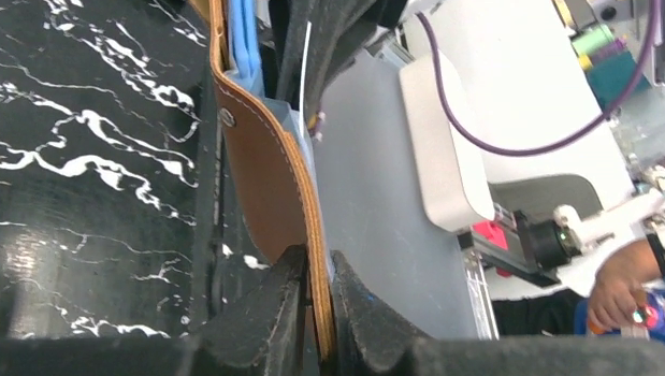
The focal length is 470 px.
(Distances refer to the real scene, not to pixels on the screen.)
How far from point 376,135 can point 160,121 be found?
39.2 centimetres

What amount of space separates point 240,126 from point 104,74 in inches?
12.30

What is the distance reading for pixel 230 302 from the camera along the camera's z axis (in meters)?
0.41

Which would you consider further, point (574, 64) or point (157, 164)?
point (574, 64)

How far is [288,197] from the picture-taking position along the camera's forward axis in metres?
0.14

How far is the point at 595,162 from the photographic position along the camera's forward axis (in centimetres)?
225.1

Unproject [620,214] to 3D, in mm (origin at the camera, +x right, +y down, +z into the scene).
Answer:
(608, 56, 985)

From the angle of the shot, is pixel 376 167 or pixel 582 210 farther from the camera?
pixel 582 210

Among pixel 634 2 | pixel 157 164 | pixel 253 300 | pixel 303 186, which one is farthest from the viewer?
pixel 634 2

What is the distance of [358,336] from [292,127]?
7.9 centimetres

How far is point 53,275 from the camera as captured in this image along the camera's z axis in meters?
0.30

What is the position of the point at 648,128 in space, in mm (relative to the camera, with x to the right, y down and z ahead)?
(1582, -297, 2349)

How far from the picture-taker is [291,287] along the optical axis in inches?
4.20

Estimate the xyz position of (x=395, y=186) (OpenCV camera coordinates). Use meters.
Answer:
(0.099, -0.002, 0.728)

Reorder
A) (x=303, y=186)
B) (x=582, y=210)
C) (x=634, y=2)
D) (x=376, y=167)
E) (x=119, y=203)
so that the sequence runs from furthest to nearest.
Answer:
1. (x=582, y=210)
2. (x=634, y=2)
3. (x=376, y=167)
4. (x=119, y=203)
5. (x=303, y=186)

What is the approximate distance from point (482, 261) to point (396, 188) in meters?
0.30

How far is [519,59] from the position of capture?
2458 millimetres

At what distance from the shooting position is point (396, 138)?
80.2cm

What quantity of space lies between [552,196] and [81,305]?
7.091 ft

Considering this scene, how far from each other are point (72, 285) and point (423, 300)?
0.48m

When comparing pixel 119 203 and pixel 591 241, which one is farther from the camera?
pixel 591 241

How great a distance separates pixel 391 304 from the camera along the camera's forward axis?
0.59 metres

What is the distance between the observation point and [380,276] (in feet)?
1.97
